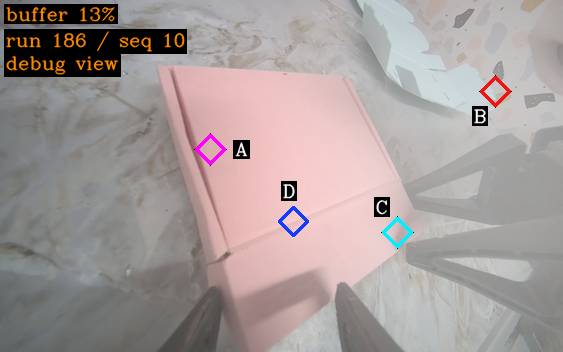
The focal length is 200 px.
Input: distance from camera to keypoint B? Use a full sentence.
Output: Keypoint B sits 500 millimetres from the camera.
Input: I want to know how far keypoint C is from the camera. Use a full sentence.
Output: The estimated depth of keypoint C from the camera is 145 millimetres.
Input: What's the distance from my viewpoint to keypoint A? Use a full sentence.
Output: The picture puts keypoint A at a depth of 105 millimetres.
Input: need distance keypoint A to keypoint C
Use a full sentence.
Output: Taking depth into account, keypoint A and keypoint C are 139 millimetres apart.
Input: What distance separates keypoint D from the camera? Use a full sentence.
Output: From the lens, keypoint D is about 111 millimetres away.
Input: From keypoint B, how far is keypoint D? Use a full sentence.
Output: A string stretched from keypoint B to keypoint D would measure 709 millimetres.
